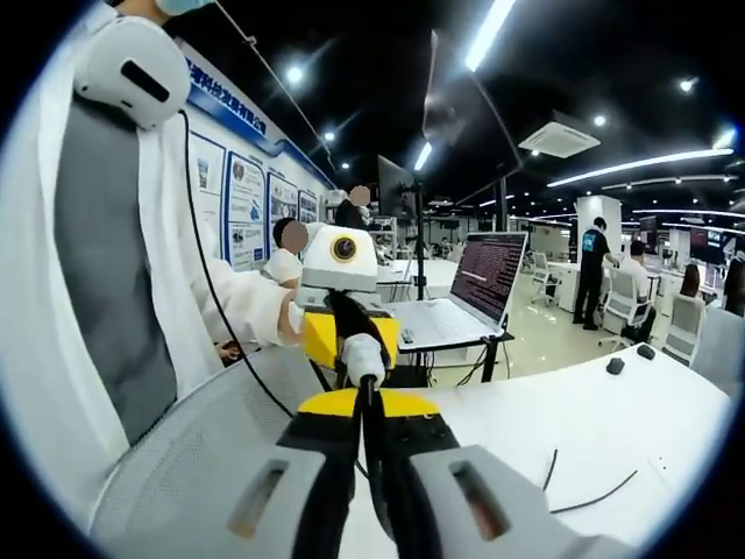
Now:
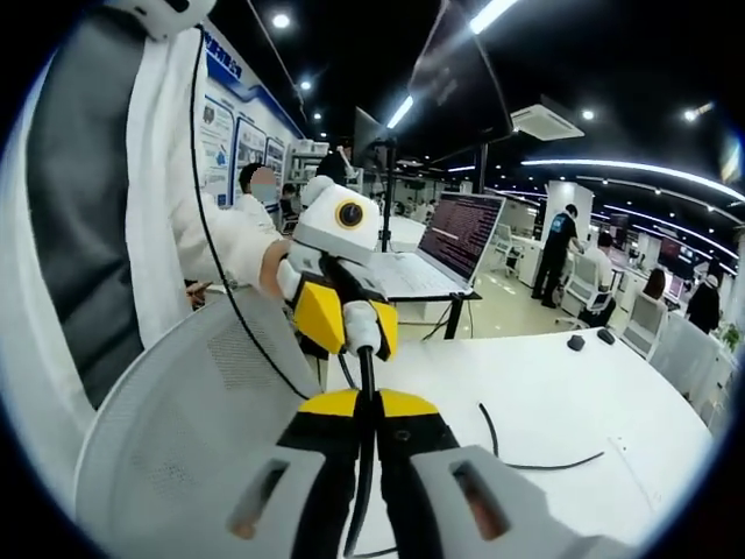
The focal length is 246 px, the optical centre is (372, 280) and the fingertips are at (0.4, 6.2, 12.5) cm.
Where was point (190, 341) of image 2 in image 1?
[221, 391]
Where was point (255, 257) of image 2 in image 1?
[273, 307]
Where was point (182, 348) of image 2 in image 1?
[214, 397]
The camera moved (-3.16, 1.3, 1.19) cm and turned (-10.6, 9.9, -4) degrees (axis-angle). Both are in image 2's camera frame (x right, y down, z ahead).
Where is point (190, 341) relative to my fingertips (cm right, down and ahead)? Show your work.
Same point in image 1: (221, 391)
Lens distortion: significant, but it mostly cancels in the depth
Corrected for the turn = (221, 391) rotated by (10.6, -9.9, 4) degrees = (161, 338)
Parallax in x = 161 − 190 = -29 px
Pixels from centre = 161 − 372 = -211 px
Depth = (focal length × move right − pixels from centre × move ahead) / parallax = (246 × (-3.16) − (-211) × 1.19) / (-29) = (-777.36 − (-251.09)) / (-29) = -526.27 / (-29) = 18.1 cm
Right of the camera ≈ -17.3 cm
Down from the camera ≈ 5.8 cm
Offset = (right, down, depth) − fingertips = (-17.3, 5.8, 18.1) − (0.4, 6.2, 12.5) = (-17.7, -0.4, 5.6) cm
Between the fingers? no
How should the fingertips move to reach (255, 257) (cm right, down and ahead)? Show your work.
Same point in image 1: (273, 307)
Lens distortion: too large to triangulate
Estimated depth ≈ 26.7 cm
Right of the camera ≈ -13.9 cm
Down from the camera ≈ -2.7 cm
Offset = (right, down, depth) − fingertips = (-13.9, -2.7, 26.7) − (0.4, 6.2, 12.5) = (-14.3, -8.9, 14.2) cm
Between the fingers? no
